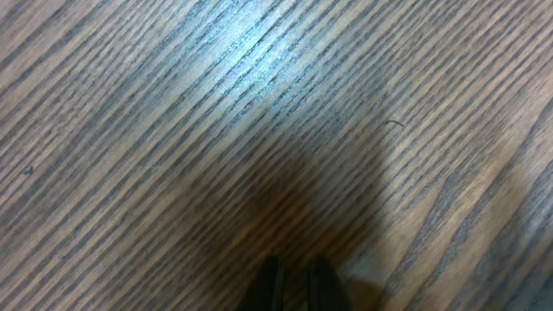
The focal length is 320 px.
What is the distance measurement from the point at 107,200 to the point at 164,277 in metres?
0.028

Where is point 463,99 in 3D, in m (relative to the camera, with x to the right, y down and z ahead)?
(0.057, -0.017, 0.093)

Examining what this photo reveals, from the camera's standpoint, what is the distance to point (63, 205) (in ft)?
0.313

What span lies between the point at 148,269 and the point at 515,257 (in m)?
0.115

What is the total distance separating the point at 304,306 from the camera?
0.320ft

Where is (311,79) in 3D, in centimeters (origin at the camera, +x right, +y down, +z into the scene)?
(1.0, -2.2, 9.3)

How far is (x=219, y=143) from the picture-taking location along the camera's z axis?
0.094 meters

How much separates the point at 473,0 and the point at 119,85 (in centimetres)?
10.7

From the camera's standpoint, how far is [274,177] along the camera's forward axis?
0.311ft

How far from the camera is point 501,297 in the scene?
97 mm

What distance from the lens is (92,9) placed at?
0.092 metres

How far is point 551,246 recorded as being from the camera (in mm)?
96

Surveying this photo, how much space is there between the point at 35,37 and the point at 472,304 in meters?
0.154

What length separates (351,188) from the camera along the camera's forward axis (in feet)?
0.312

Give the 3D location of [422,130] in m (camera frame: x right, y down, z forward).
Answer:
(0.044, -0.008, 0.094)

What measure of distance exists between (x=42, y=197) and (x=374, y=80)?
0.340 feet

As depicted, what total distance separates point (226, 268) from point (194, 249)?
0.011 meters

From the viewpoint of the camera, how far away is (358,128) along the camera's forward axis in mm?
94
